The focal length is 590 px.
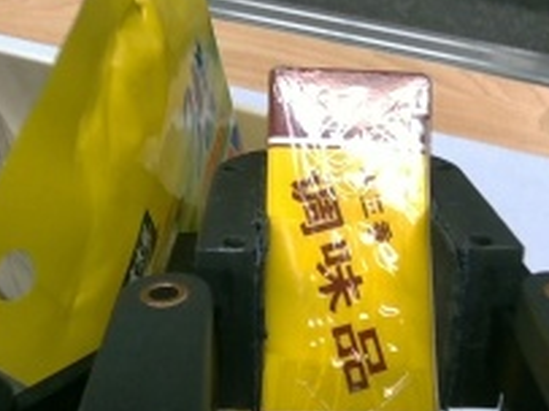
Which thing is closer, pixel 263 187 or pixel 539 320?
pixel 539 320

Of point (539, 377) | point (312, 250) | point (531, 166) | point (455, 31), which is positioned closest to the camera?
point (539, 377)

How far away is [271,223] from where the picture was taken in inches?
3.35

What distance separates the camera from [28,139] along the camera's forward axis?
0.258 ft

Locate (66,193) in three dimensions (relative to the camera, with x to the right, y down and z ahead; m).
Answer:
(-0.030, -0.002, 0.085)

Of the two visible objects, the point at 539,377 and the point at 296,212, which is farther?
the point at 296,212

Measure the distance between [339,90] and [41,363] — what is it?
5.3cm

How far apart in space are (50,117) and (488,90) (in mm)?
354

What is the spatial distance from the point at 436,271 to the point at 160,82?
6.0 cm

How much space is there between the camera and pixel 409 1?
4.071 ft

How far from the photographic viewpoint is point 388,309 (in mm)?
83

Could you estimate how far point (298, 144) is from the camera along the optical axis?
8.5cm

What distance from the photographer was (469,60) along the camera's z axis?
1.161 m

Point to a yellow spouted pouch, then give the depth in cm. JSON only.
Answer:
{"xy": [101, 174], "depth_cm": 9.2}

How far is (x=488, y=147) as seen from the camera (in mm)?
339

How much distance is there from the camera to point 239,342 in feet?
0.256

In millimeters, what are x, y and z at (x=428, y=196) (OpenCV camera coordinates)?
(23, -1, 86)
